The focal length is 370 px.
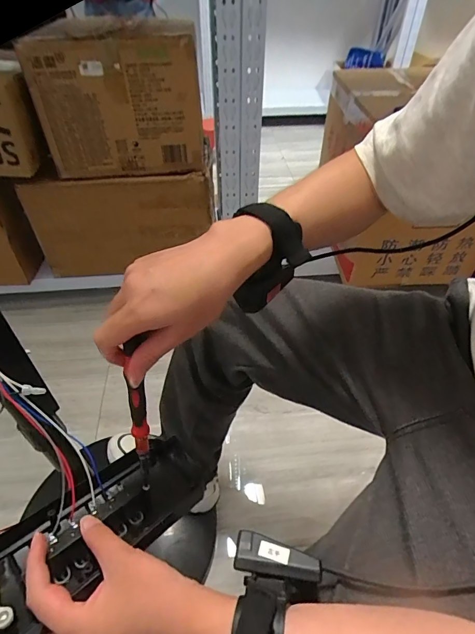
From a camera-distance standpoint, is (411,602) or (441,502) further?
(441,502)

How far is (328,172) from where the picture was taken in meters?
0.372

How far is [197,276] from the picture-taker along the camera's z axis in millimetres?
286

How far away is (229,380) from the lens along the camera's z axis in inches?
22.86

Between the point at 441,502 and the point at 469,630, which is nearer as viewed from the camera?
the point at 469,630

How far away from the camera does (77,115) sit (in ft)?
3.013

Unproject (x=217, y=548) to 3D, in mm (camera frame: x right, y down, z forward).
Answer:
(-42, 478, 775)

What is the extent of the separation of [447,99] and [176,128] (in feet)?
2.518

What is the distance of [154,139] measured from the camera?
92.0 centimetres

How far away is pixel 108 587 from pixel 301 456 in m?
0.706

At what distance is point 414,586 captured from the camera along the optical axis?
29.5 cm

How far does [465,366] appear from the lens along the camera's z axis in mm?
402

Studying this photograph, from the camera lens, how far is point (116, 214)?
3.442 ft

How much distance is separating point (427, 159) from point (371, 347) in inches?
8.89

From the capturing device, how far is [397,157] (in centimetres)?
33.6

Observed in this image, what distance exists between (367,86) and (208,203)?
0.751 metres

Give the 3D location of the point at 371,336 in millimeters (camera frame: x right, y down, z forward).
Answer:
(169, 25, 474)

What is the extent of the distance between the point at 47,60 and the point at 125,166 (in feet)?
0.849

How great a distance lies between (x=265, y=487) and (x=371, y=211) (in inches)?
27.36

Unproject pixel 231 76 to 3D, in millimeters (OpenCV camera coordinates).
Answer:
(-14, -550, 857)

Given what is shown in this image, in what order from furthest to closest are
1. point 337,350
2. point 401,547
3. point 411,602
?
point 337,350, point 401,547, point 411,602

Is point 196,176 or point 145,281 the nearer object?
point 145,281

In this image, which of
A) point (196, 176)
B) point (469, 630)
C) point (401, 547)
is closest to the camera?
point (469, 630)
